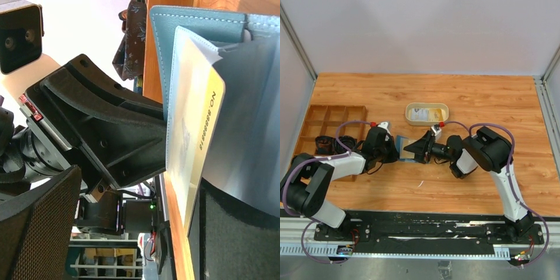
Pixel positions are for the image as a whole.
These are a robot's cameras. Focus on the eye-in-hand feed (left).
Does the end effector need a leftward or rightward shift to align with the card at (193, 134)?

Right for the card at (193, 134).

